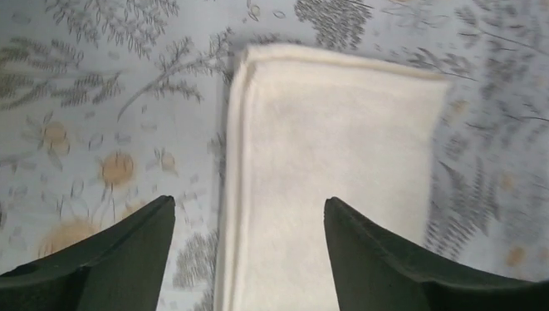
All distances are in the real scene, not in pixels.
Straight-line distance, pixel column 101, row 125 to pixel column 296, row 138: 124 mm.
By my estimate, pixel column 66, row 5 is 185 mm from the camera.
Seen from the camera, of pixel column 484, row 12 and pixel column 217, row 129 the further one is pixel column 484, row 12.
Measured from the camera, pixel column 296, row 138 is 248 mm away.
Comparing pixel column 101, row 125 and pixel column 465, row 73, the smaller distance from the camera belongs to pixel column 101, row 125.
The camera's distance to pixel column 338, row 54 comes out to 254 mm.
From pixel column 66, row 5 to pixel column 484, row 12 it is 313 mm.
